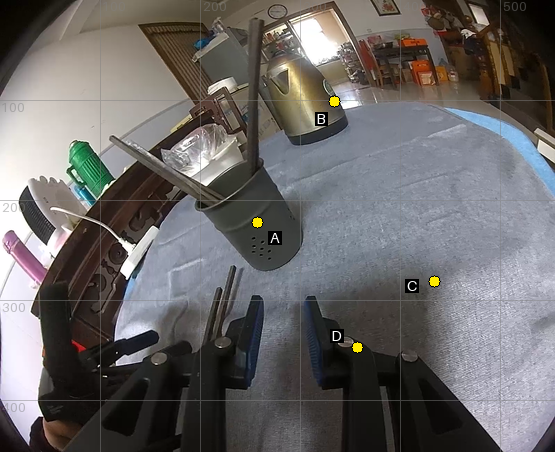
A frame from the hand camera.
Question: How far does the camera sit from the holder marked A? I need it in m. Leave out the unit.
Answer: 0.193

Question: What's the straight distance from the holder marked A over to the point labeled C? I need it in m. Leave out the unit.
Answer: 0.163

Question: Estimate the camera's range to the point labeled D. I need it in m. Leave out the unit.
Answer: 0.071

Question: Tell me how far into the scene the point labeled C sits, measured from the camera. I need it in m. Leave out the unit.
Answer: 0.138

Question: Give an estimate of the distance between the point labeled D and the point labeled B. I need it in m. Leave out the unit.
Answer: 0.483

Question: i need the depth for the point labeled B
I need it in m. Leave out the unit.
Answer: 0.383

